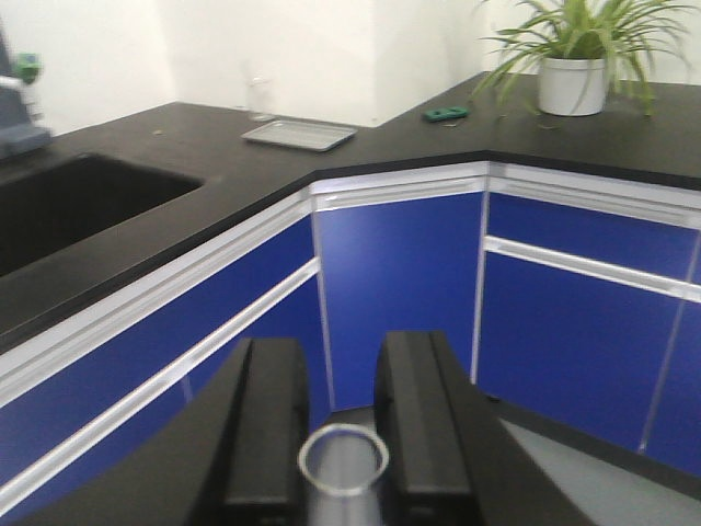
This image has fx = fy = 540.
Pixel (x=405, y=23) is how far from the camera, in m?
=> approx. 1.301 m
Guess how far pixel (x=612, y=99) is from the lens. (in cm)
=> approx. 139.1 cm
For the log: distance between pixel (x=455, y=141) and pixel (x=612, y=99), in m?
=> approx. 0.529 m
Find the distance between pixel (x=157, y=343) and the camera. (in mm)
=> approx. 858 mm
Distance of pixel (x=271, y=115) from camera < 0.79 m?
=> no
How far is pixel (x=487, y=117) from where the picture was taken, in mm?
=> approx. 1310 mm
